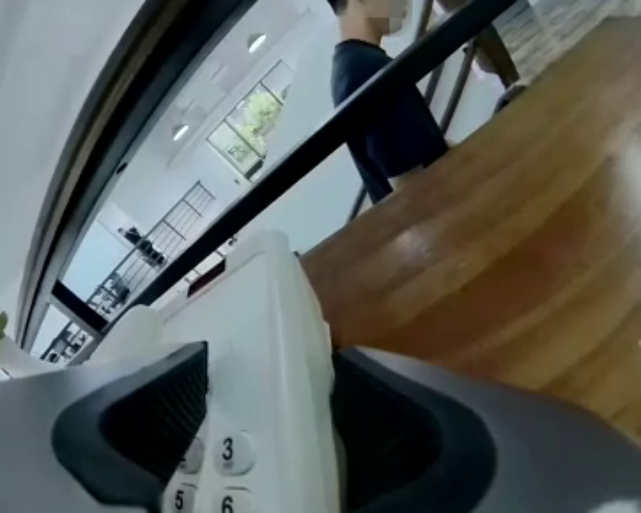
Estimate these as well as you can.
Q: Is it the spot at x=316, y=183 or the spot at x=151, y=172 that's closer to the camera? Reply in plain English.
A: It's the spot at x=316, y=183.
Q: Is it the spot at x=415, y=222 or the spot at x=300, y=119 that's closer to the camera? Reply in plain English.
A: It's the spot at x=415, y=222.
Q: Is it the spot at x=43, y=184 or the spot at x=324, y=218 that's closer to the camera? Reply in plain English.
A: It's the spot at x=43, y=184.
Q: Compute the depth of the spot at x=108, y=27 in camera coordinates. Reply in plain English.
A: The camera is 0.18 m from the spot at x=108, y=27.
